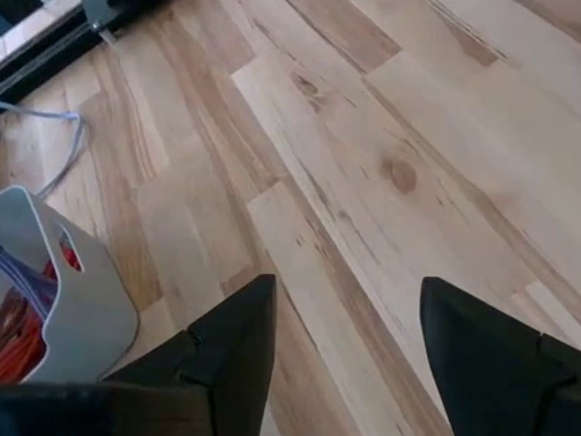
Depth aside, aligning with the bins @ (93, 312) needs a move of 16.1 cm left and 9.9 cm down.
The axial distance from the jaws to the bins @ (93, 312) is 15.8 cm.
